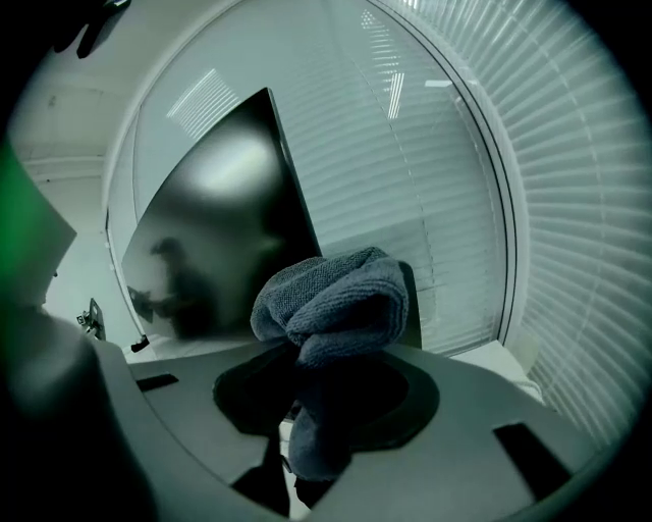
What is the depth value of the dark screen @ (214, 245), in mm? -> 129
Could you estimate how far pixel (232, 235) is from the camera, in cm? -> 12.8
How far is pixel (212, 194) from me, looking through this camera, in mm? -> 118
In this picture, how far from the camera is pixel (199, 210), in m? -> 0.126
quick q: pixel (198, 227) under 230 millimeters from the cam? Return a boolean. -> True
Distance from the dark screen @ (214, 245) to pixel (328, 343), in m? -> 0.135
